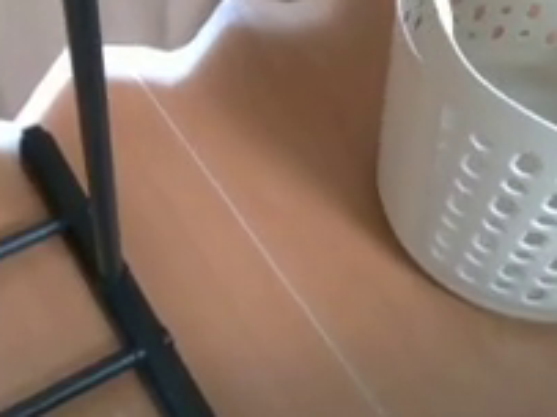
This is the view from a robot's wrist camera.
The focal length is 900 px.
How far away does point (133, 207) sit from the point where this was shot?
94.6 centimeters
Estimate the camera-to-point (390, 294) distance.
92.1 centimeters
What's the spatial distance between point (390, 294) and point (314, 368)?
11.5 centimeters
